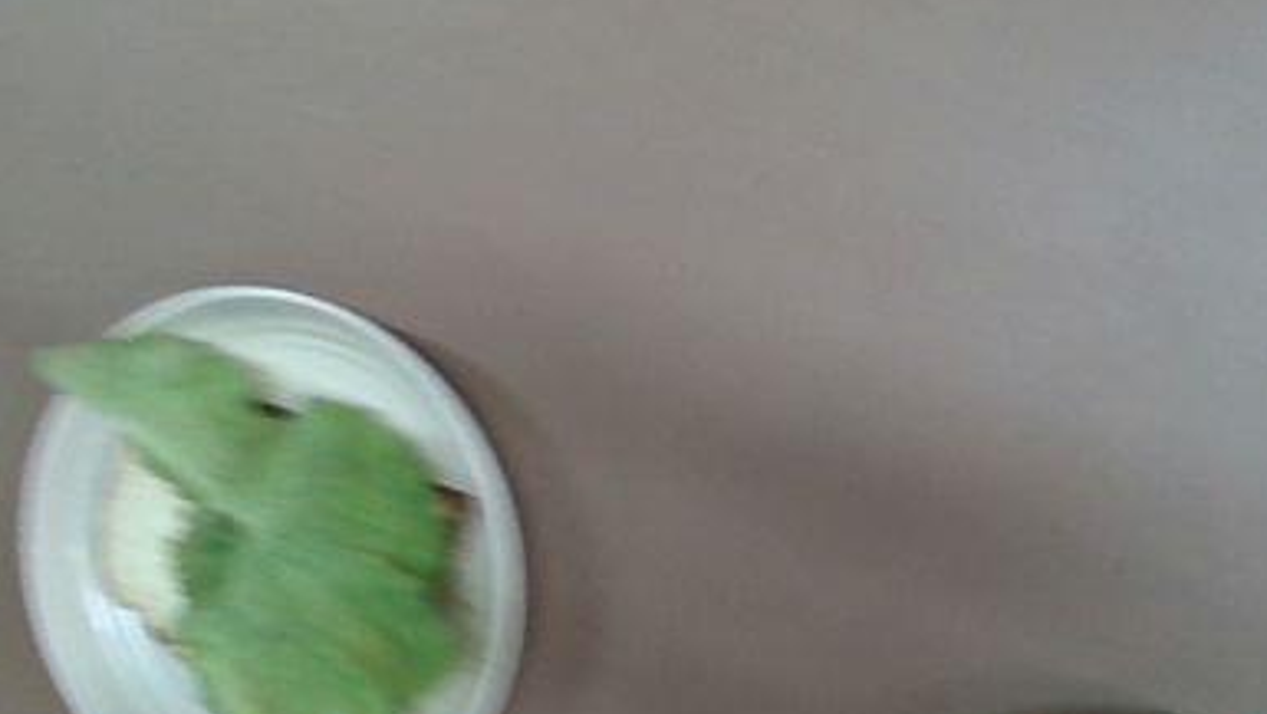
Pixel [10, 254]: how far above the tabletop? Its height is 0.0 cm.
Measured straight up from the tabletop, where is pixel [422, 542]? Its height is 1.5 cm.
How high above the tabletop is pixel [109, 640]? Its height is 1.7 cm.
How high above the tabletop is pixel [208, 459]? It's 2.8 cm up.
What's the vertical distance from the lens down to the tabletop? It's 40.8 cm up.
